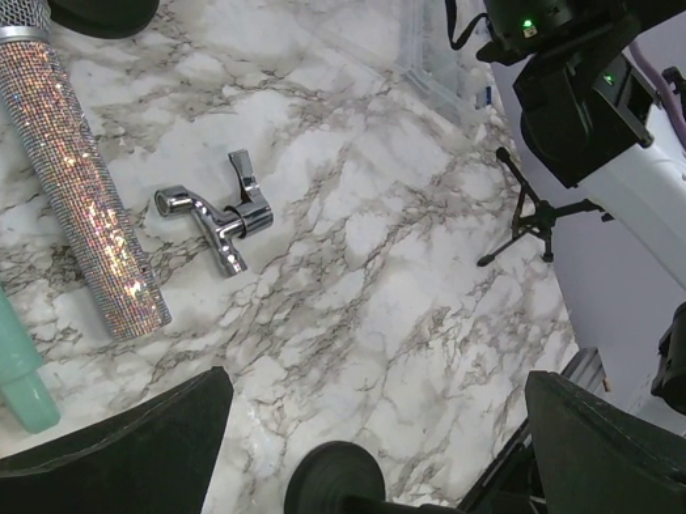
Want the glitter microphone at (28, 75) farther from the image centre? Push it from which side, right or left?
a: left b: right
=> b
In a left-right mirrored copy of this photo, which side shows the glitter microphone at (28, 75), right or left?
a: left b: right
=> b
